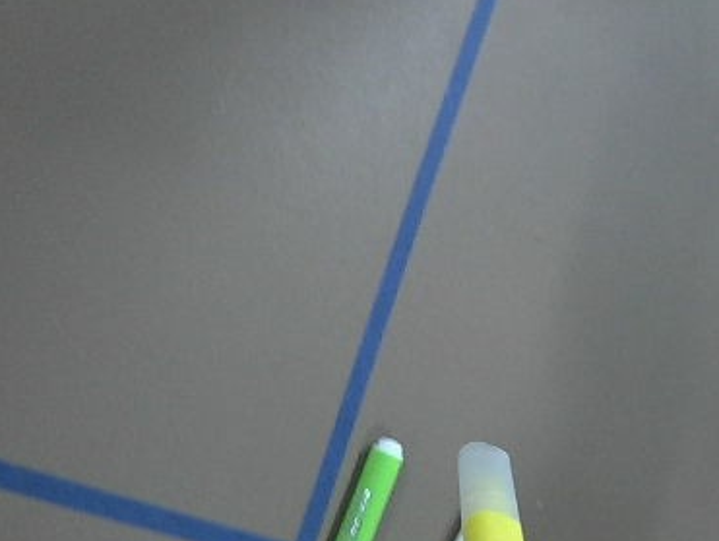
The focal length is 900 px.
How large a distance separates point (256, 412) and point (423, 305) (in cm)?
9.7

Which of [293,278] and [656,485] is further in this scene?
[656,485]

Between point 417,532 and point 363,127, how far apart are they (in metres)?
0.197

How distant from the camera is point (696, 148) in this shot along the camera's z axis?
52.7 cm

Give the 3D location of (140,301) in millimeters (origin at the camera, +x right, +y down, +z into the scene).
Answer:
(-88, 13, 378)

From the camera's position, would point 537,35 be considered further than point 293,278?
Yes

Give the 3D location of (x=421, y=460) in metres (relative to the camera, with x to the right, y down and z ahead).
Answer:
(0.030, 0.093, 0.437)

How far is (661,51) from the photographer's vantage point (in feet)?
1.688

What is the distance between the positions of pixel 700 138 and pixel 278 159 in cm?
27.0

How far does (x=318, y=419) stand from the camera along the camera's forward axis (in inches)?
16.26

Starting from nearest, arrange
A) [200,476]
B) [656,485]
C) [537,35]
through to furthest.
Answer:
[200,476] → [537,35] → [656,485]

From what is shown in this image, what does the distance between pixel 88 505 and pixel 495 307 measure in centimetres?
21.4

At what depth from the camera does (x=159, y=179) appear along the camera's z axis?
15.10 inches

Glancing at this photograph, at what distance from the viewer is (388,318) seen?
43.1 centimetres

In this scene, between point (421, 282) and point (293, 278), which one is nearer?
point (293, 278)

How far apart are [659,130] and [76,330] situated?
0.337 metres

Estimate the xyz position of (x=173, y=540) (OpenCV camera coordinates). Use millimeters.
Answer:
(-78, 113, 382)

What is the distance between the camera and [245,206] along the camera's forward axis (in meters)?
0.400

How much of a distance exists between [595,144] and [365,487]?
0.744 ft

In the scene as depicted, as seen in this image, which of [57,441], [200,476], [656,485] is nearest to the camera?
[57,441]

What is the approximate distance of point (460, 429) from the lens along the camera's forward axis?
1.470 ft

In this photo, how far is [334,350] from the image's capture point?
0.417 metres

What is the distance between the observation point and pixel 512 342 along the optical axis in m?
0.463
